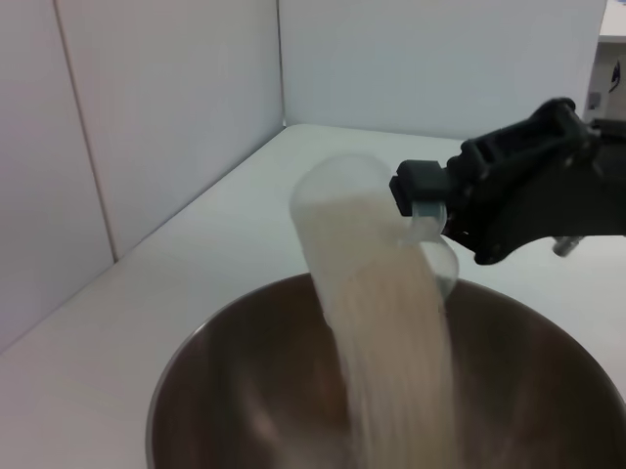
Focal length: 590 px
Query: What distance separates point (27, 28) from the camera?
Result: I'd estimate 16.7 in.
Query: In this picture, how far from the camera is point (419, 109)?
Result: 31.1 in from the camera.
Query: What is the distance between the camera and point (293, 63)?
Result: Somewhere near 32.3 in.
